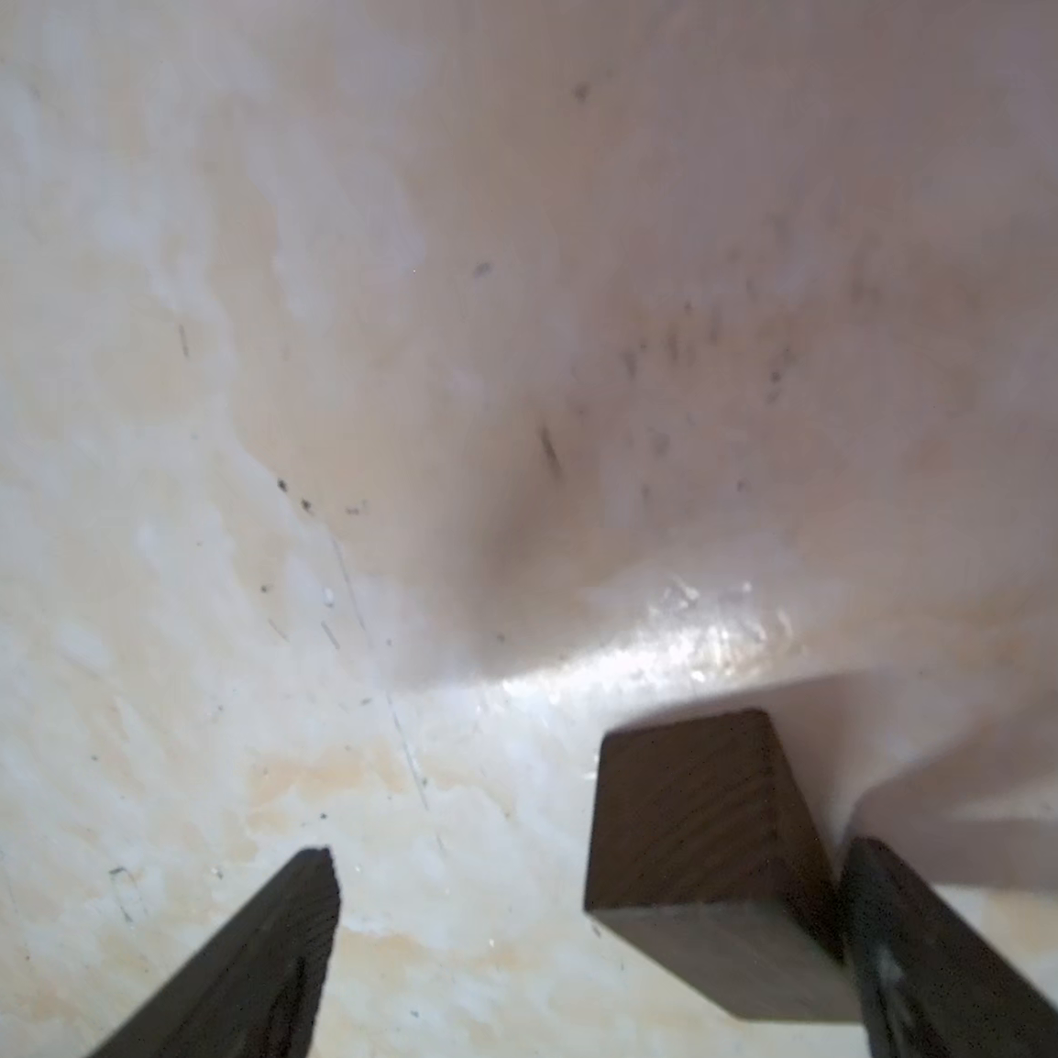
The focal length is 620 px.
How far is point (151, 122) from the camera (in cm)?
9.1
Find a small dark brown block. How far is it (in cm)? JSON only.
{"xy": [708, 857], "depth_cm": 8.6}
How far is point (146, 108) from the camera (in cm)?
9.0
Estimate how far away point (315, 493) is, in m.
0.11
